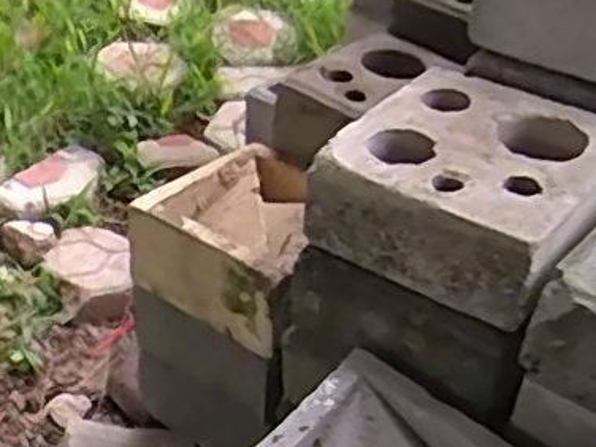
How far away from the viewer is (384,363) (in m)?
0.735

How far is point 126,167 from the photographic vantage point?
147.4 centimetres

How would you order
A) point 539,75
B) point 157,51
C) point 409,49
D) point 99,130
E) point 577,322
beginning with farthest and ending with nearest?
point 157,51, point 99,130, point 409,49, point 539,75, point 577,322

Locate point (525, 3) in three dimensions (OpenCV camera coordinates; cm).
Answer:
(19.8, -19.1, 81.3)

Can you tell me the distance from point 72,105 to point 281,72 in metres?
0.392

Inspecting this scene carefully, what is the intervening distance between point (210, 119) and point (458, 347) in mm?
982

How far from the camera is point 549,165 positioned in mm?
705

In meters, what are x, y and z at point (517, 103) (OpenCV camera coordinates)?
(0.188, -0.102, 0.789)

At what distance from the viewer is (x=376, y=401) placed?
71.5 cm

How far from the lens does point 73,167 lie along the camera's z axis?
147.9 centimetres

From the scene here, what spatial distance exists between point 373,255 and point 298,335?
13.1 cm

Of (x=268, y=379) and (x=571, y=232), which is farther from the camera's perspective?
(x=268, y=379)

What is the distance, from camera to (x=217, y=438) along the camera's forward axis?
102.3cm

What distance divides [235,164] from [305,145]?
81mm

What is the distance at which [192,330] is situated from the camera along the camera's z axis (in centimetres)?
92.2

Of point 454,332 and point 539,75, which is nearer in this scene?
point 454,332

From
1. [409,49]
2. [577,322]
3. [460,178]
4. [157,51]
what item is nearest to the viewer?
[577,322]

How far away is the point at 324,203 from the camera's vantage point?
2.416ft

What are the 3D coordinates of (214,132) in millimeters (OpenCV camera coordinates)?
(-144, -156, 1533)

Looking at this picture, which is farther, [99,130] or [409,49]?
[99,130]

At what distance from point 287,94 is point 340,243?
11.90 inches

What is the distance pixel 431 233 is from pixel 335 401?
0.533ft

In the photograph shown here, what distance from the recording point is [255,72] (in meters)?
1.721
